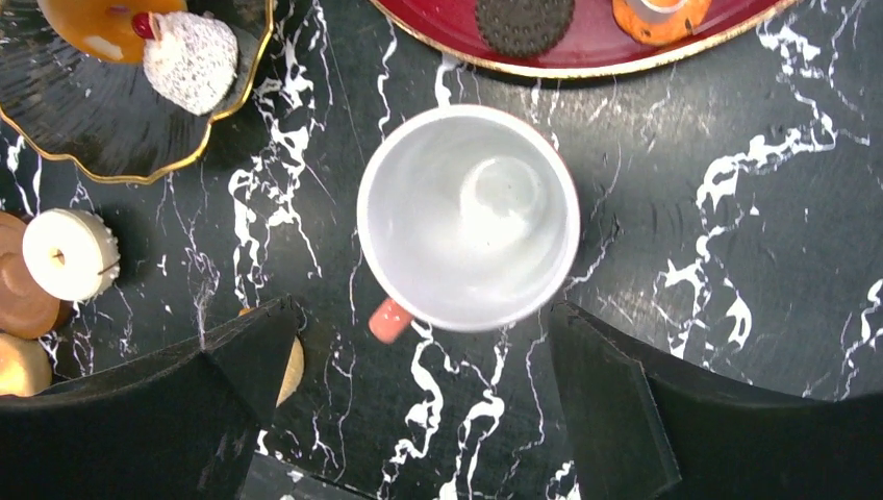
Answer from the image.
The red plate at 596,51 is at a depth of 22.7 cm.
From the lens, the cup at 468,216 is about 25.8 cm away.
To bring the tool in line with the dark cookie at 523,25, nudge it right.
Depth-wise, along the approach, the orange sweet at 90,21 lies in front of the fingers by 17.6 cm.
The forward distance from the fingertips along the tool axis to the dark cookie at 523,25 is 15.2 cm.
